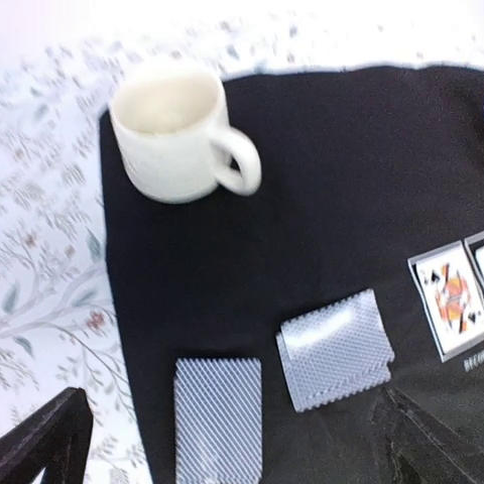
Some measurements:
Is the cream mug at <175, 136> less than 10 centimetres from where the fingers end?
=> no
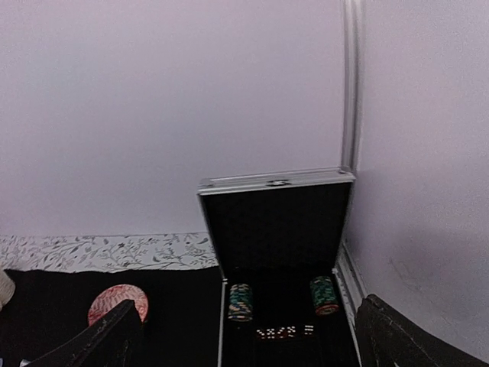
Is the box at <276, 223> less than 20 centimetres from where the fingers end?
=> no
